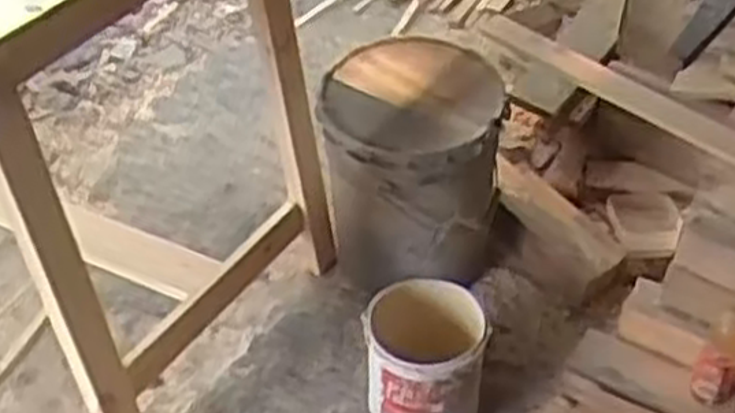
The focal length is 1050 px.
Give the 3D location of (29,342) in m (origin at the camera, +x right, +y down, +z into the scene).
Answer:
(-0.582, 0.234, 1.852)

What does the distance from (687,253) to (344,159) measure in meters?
0.55

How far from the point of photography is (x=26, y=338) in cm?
187.3

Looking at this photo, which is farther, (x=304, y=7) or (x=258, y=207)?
(x=304, y=7)

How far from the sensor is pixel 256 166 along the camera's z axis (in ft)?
6.89

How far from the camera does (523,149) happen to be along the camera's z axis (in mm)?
2053

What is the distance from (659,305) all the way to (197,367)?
0.77 m

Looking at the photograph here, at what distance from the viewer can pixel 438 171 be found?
1.61m

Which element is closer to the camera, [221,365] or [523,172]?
[221,365]

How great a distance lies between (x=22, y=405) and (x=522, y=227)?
2.952ft

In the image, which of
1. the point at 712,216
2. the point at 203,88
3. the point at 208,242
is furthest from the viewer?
the point at 203,88

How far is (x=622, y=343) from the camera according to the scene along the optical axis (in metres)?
1.66

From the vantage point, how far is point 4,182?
1294mm

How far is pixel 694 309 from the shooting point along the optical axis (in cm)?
159.4

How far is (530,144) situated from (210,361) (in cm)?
75.2

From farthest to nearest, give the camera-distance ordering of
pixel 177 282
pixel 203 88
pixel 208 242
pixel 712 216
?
1. pixel 203 88
2. pixel 208 242
3. pixel 177 282
4. pixel 712 216

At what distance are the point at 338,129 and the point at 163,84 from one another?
1025 mm

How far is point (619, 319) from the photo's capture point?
5.482 ft

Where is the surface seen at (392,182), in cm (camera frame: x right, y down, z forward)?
(3.8, -3.7, 160.8)

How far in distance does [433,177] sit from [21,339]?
0.80 meters

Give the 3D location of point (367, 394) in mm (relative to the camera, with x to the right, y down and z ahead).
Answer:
(1, 298, 1686)

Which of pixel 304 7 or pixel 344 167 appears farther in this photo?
pixel 304 7

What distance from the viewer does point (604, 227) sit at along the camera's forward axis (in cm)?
197.2
